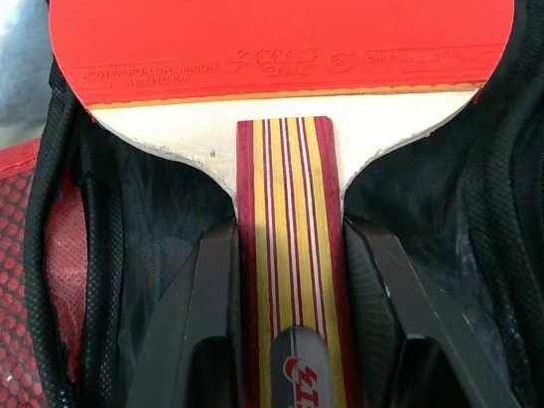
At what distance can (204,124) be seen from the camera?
10.1cm

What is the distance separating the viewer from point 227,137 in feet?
0.327

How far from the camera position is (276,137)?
0.098 meters

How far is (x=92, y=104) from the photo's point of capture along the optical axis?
102mm

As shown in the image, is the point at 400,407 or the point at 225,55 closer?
the point at 400,407

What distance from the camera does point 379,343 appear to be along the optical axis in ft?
0.219

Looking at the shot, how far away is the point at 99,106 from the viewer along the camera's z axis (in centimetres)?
10.1

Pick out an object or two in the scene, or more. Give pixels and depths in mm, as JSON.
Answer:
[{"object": "table tennis paddle", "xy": [286, 23], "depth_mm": 107}]

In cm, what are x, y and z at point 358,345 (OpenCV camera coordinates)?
(1.6, 2.7, 7.6)

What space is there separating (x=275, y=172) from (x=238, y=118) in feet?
0.064

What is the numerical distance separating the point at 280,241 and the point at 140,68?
0.062 m

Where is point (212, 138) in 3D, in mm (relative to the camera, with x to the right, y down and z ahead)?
(-15, -17, 100)

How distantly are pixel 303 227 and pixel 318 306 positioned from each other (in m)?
0.017

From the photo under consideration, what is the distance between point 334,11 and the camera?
0.354 feet

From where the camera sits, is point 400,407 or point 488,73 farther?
point 488,73

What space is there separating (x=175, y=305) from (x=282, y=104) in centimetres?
6.1

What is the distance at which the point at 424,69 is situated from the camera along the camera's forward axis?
106mm
